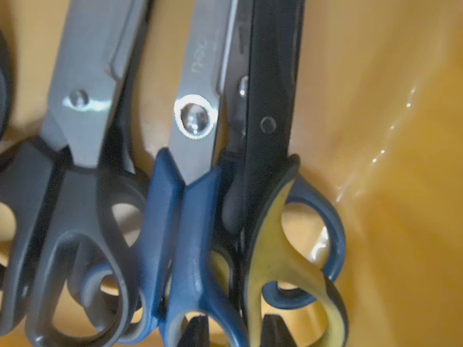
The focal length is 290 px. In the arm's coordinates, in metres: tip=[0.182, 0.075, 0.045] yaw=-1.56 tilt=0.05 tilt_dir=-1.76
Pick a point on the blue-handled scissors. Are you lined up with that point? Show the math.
Blue-handled scissors: at (191, 229)
Where the gripper would land: (240, 313)
Offset right in the picture ≈ -0.015 m
Offset up in the picture ≈ 0.030 m
Picture right, in the arm's axes = (cos(yaw), sin(yaw)) = (cos(-1.56), sin(-1.56)) = (0.011, -1.000)
Picture up, in the arm's axes = (-sin(yaw), cos(yaw)) = (1.000, 0.011)
Move = offset right * picture right + offset up * picture up = -0.015 * (0.011, -1.000) + 0.030 * (1.000, 0.011) = (0.030, 0.015) m
New position = tip + move = (0.182, 0.075) + (0.030, 0.015) = (0.212, 0.090) m
Distance to move = sqrt(0.030^2 + 0.015^2) = 0.034 m
Lined up (within 0.02 m)? 0.034 >= 0.02, so no
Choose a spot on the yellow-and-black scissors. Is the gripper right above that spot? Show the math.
Yellow-and-black scissors: at (282, 246)
Where the gripper would land: (240, 313)
Offset right in the picture ≈ 0.014 m
Offset up in the picture ≈ 0.020 m
Picture right, in the arm's axes = (cos(yaw), sin(yaw)) = (cos(-1.56), sin(-1.56)) = (0.011, -1.000)
Picture up, in the arm's axes = (-sin(yaw), cos(yaw)) = (1.000, 0.011)
Move = offset right * picture right + offset up * picture up = 0.014 * (0.011, -1.000) + 0.020 * (1.000, 0.011) = (0.020, -0.014) m
New position = tip + move = (0.182, 0.075) + (0.020, -0.014) = (0.202, 0.061) m
Distance to move = sqrt(0.020^2 + (-0.014)^2) = 0.024 m
Lined up (within 0.02 m)? 0.024 >= 0.02, so no
